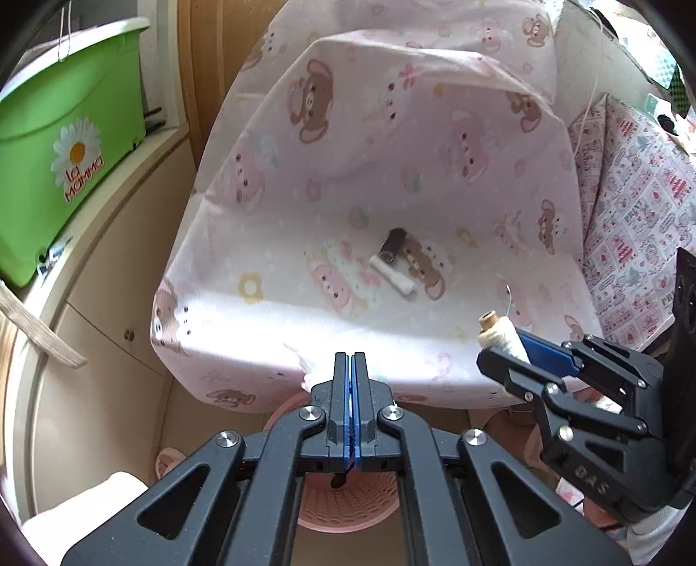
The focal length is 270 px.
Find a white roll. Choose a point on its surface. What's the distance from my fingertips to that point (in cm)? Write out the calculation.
Where the fingertips would meet: at (345, 360), depth ≈ 13.1 cm
White roll: at (404, 284), depth ≈ 26.5 cm
Ahead = object depth - fingertip depth = 26.5 - 13.1 = 13.4 cm
Right of the fingertips ≈ 5.9 cm
Down from the fingertips ≈ -4.2 cm
Distance = √(ahead² + right² + down²) = √(13.4² + 5.9² + (-4.2)²) = 15.2 cm
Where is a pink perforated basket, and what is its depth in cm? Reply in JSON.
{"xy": [368, 498], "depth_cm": 37.0}
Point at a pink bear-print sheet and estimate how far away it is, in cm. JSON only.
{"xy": [407, 119], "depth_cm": 24.1}
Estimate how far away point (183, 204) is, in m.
0.509
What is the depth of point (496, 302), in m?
0.269
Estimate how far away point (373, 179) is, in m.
0.293
